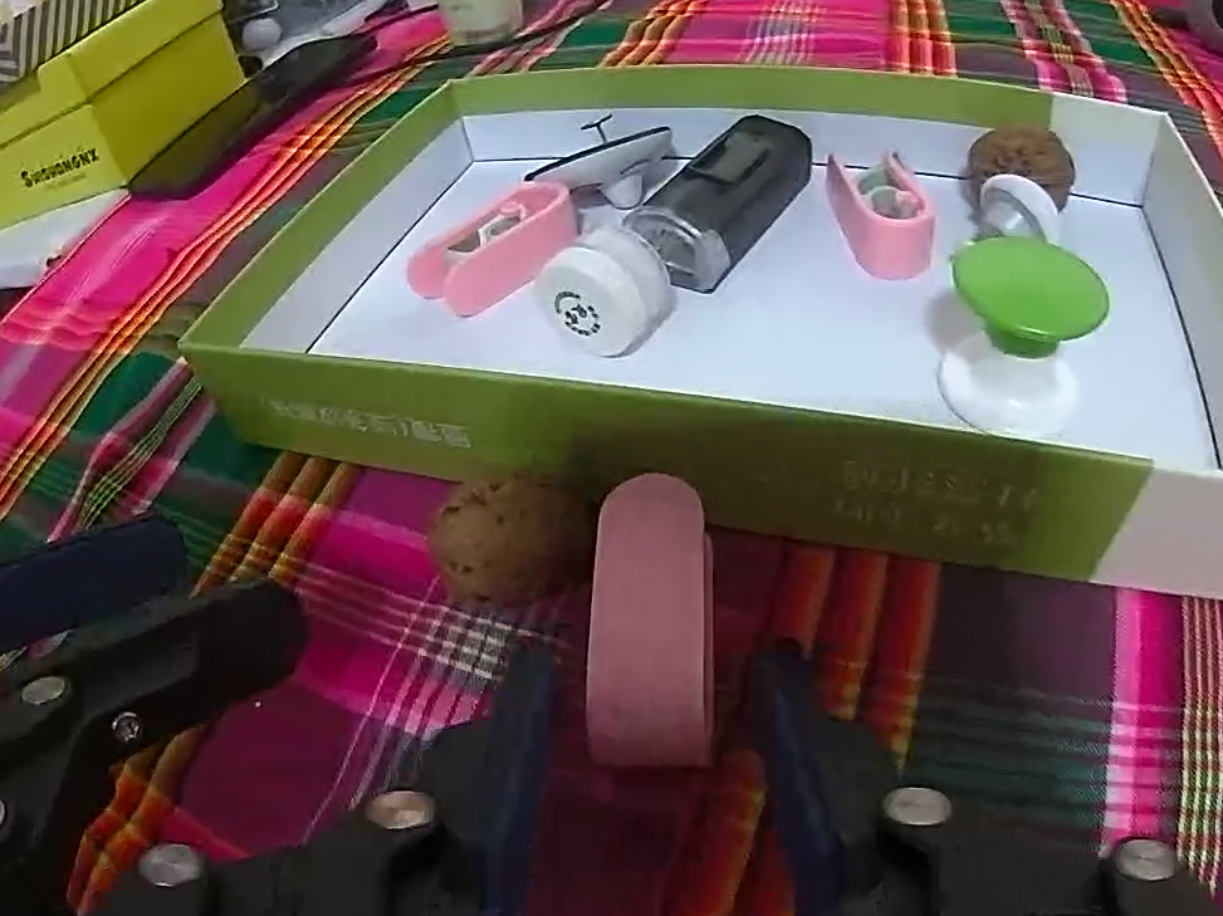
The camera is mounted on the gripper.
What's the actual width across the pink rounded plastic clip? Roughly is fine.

Roughly 2 centimeters.

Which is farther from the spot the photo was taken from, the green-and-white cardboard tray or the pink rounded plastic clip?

The green-and-white cardboard tray.

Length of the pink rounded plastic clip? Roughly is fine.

Roughly 5 centimeters.

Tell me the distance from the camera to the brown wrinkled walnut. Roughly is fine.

Roughly 13 centimeters.

